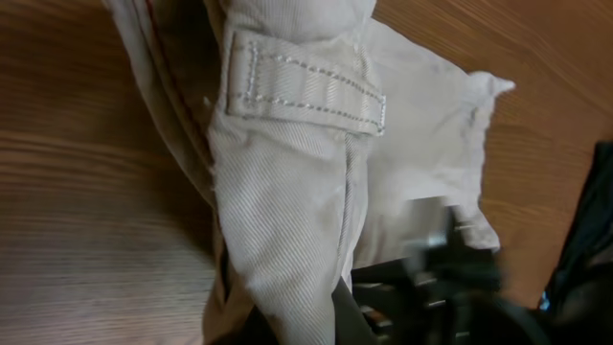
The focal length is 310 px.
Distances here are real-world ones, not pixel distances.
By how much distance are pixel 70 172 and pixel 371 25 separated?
0.280 m

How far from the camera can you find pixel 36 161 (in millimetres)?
199

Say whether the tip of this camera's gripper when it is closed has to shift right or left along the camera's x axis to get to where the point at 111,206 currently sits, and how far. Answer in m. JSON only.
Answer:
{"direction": "left", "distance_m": 0.142}

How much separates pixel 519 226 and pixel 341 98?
0.579m

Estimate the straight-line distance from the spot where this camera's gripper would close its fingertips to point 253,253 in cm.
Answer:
3.0

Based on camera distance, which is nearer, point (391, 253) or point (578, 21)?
point (391, 253)

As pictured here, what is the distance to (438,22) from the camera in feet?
1.122

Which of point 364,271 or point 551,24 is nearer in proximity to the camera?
point 364,271

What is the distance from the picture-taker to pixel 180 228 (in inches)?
9.98

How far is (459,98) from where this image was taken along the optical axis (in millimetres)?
376

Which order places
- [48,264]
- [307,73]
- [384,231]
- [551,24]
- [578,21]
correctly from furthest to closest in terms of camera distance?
[578,21] > [551,24] > [384,231] > [48,264] > [307,73]

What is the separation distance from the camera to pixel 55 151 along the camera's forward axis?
0.203 meters

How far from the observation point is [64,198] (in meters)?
0.211

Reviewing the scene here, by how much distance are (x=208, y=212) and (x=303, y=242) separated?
0.670 ft

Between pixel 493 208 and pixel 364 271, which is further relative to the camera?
pixel 493 208

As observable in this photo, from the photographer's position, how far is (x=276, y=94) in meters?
0.076

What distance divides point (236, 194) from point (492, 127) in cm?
45.8

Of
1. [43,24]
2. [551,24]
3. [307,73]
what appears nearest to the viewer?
[307,73]

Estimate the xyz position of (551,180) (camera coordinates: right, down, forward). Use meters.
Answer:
(0.436, 0.013, 0.550)

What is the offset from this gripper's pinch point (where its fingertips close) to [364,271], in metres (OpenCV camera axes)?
(0.046, 0.045, 0.154)

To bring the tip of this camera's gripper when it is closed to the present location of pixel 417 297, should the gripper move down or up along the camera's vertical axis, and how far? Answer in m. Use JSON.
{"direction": "down", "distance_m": 0.053}

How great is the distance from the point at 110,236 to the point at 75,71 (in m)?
0.117

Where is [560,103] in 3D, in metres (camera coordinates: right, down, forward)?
(0.419, -0.116, 0.509)

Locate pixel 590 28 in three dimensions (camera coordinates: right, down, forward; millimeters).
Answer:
(460, -236, 502)

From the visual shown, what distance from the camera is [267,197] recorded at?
0.075 m

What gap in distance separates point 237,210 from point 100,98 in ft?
0.633

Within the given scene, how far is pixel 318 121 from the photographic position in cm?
8.4
